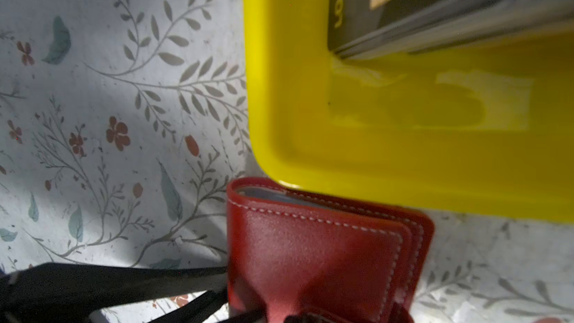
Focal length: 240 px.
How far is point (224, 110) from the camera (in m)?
0.100
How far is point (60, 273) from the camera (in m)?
0.087
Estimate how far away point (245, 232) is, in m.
0.091
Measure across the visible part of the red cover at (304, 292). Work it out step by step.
Physical span ≈ 7.5 cm
Edges: (228, 276), (409, 315)
Apparent span = √((409 − 228)² + (315 − 276)²) = 185 px
